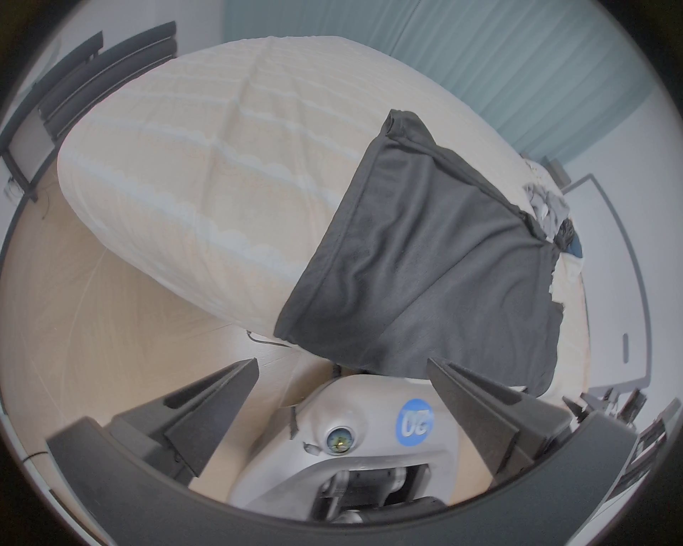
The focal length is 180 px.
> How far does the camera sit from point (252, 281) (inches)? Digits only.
4.9
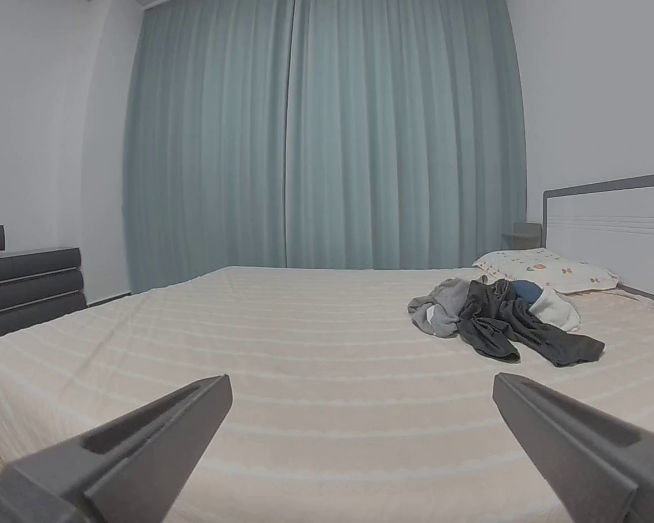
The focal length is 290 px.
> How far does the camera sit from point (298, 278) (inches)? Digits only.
56.5
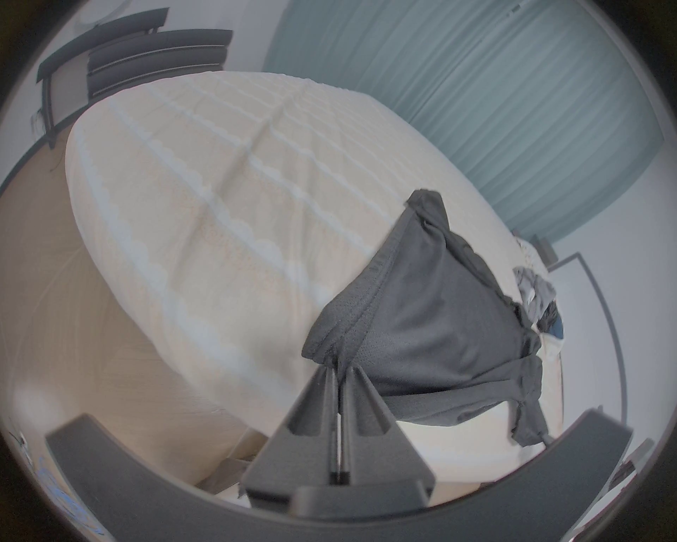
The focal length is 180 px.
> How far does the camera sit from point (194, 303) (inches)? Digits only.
3.9
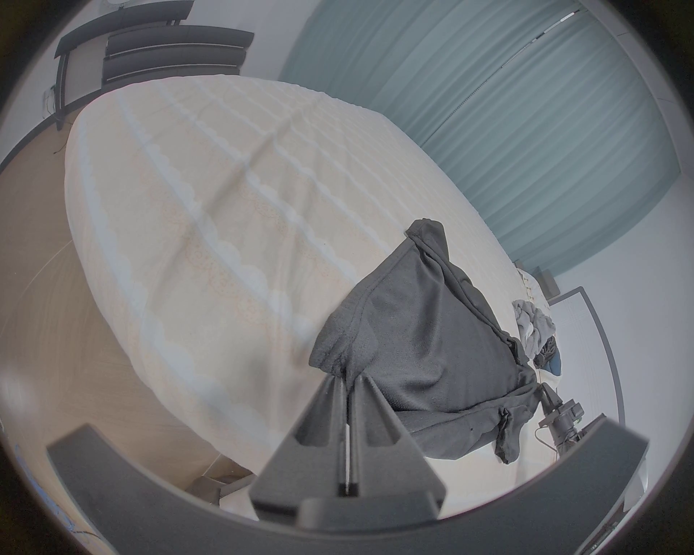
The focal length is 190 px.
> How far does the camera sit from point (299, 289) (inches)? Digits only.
5.8
